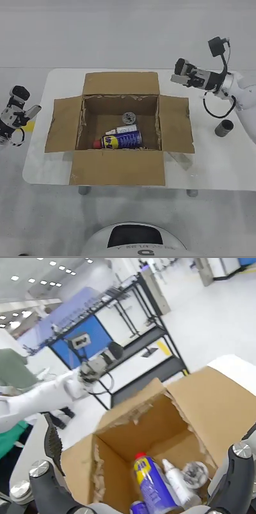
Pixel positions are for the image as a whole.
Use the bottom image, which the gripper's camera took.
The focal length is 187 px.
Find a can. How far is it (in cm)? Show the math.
Pixel: (151, 484)
Edge pixels: (140, 490), (166, 479)
Size in the image = sqrt((166 - 140)^2 + (490 - 479)^2) = 28 px
Actual size ≈ 6.0 cm
Depth = focal length * actual size / size in the image = 187 * 6.0 / 28 = 40.1 cm
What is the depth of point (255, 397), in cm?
29.8
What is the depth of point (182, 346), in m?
2.68
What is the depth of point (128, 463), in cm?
55.9
